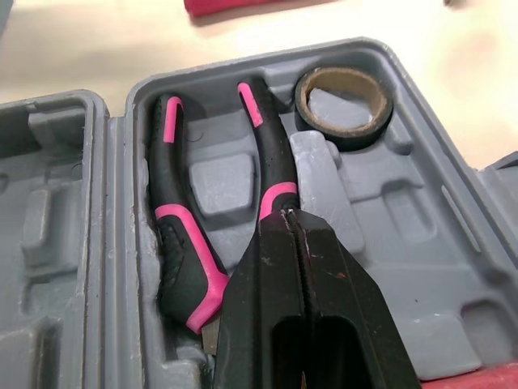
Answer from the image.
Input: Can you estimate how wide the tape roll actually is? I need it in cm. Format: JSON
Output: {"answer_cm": 4.3}
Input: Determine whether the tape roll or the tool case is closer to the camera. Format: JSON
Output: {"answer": "tool case"}
